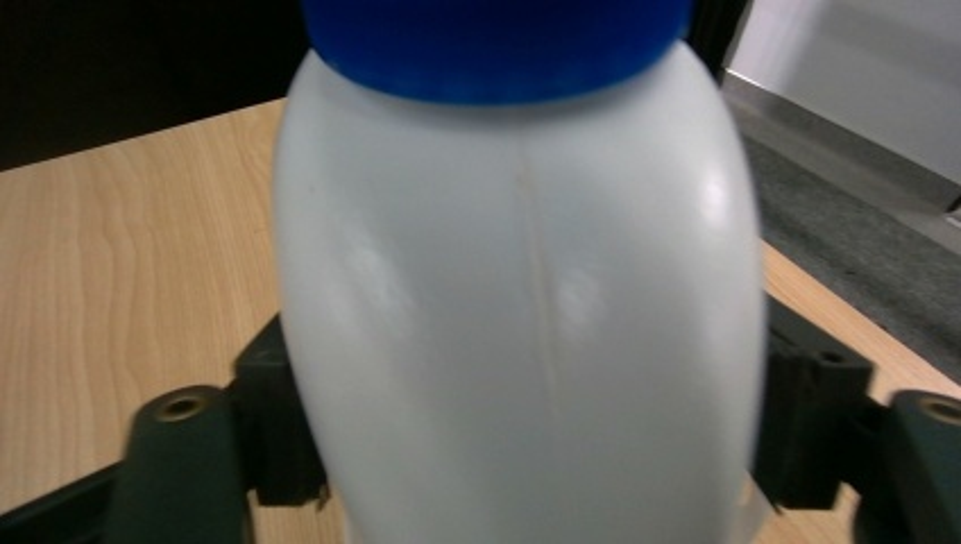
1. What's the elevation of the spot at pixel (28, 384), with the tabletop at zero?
0.0 cm
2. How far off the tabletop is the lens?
22.9 cm
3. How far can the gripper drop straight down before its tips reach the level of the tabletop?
14.1 cm
